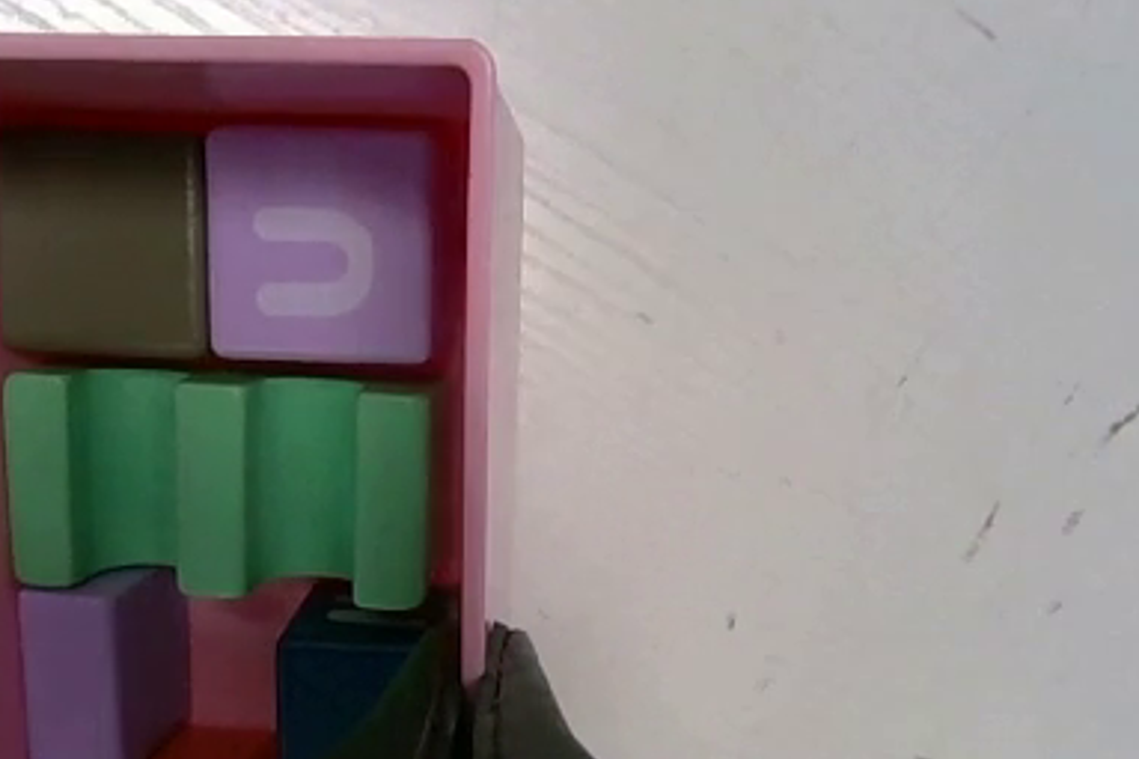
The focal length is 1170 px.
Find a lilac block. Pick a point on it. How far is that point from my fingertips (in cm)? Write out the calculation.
Where the fingertips would meet: at (477, 659), depth ≈ 14.9 cm
Lilac block: at (319, 212), depth ≈ 14.6 cm
Forward = object depth − fingertip depth = 14.6 − 14.9 = -0.3 cm
Right of the fingertips ≈ -2.0 cm
Down from the fingertips ≈ -5.6 cm
Straight-line distance = √(forward² + right² + down²) = √((-0.3)² + (-2.0)² + (-5.6)²) = 6.0 cm
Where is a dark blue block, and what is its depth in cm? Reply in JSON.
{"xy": [337, 653], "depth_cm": 16.0}
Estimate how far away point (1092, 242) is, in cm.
26.4
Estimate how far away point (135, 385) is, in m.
0.157
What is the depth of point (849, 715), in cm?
26.6
